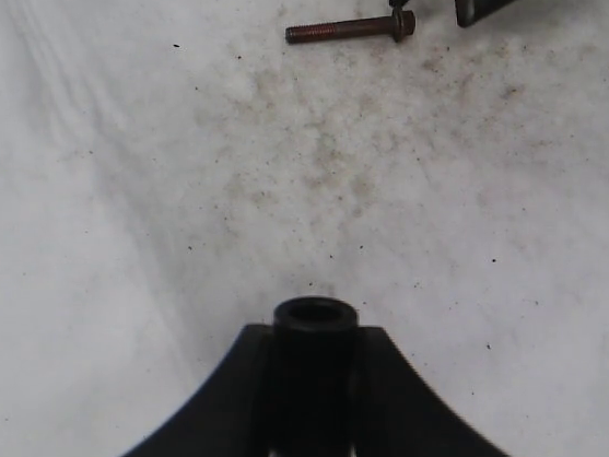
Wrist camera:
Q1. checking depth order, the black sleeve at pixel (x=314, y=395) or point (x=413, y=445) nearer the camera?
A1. That would be point (x=413, y=445).

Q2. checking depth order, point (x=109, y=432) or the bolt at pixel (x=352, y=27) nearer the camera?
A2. That would be point (x=109, y=432).

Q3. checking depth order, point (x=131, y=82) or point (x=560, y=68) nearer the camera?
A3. That would be point (x=131, y=82).

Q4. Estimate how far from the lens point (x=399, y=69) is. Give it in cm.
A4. 31.8 centimeters.

